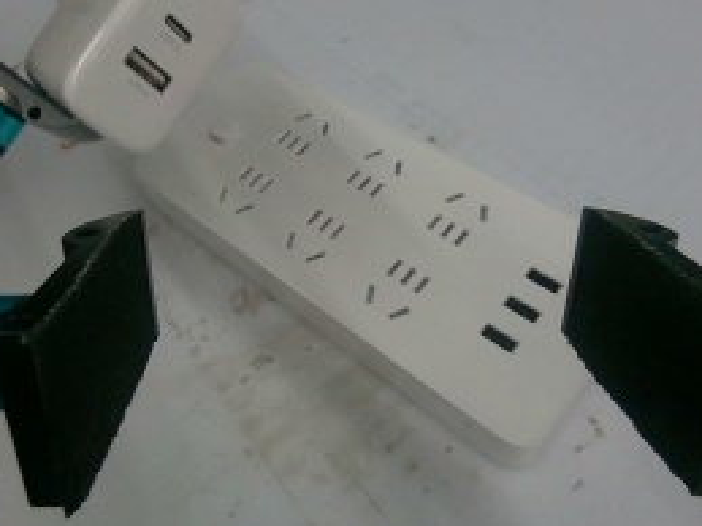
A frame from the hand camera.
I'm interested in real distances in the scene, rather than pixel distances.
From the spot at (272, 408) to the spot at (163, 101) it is 135 mm.
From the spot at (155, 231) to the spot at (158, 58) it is 164 mm.
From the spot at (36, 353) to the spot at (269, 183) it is 194 mm.
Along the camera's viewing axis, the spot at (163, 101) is 142 mm out.
